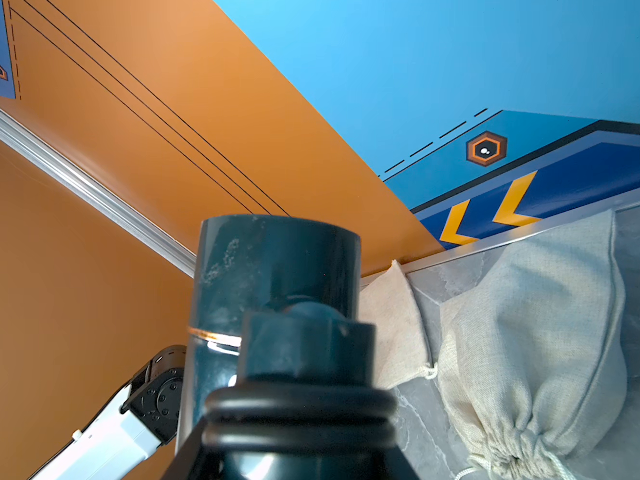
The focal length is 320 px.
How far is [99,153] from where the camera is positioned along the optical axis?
2.261 feet

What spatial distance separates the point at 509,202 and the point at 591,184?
0.082m

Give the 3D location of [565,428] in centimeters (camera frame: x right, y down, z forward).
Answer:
(16.6, 12.0, 23.5)

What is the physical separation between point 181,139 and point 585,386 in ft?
2.018

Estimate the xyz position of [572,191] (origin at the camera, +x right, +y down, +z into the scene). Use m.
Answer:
(0.305, -0.055, 0.427)

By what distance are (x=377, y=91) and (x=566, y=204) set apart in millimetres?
275

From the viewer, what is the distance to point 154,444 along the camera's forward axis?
0.970 feet

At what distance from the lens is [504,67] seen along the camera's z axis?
0.357m

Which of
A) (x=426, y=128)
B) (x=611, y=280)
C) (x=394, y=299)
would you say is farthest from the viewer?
(x=394, y=299)

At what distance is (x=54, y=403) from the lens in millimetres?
638

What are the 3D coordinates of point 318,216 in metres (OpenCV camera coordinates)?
(-0.007, -0.042, 0.608)

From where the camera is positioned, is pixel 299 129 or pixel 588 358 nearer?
pixel 588 358

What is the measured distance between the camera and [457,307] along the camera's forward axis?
43.7 centimetres

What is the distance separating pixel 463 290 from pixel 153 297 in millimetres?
739

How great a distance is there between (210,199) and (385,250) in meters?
0.377

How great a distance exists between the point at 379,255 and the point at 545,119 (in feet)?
1.054

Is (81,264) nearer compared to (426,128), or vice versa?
(426,128)

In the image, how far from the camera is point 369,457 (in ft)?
0.235

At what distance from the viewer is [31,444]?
598mm

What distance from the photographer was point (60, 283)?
702 mm

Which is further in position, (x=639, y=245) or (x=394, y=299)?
(x=394, y=299)

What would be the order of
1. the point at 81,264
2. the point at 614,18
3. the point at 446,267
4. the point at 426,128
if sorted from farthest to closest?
the point at 81,264, the point at 446,267, the point at 426,128, the point at 614,18

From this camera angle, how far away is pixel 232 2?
38.6 centimetres
